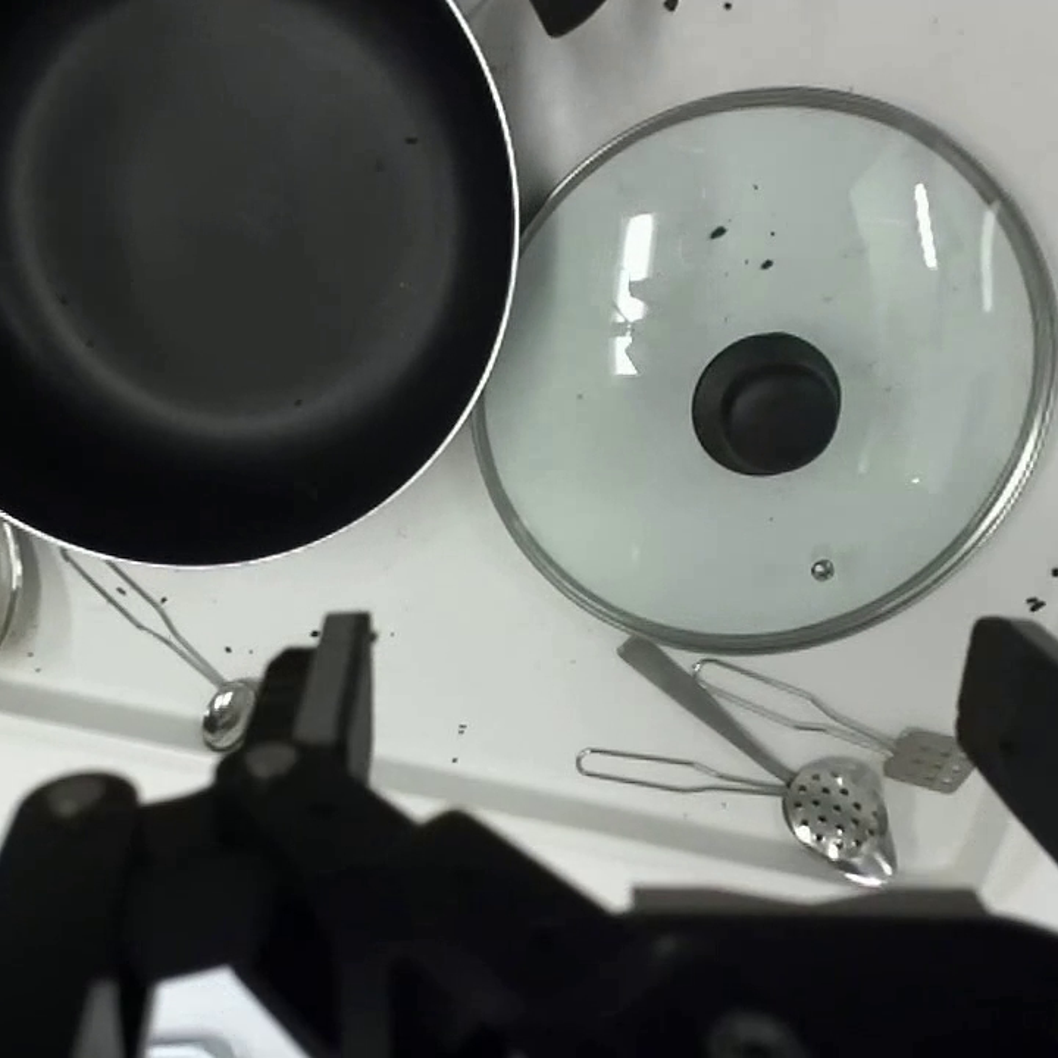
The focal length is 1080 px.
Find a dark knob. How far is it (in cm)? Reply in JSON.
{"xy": [769, 398], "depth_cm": 44.1}
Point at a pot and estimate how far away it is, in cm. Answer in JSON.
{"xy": [160, 203], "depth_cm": 47.5}
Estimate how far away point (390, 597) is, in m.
0.525
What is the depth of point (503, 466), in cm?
49.9
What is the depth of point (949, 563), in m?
0.497
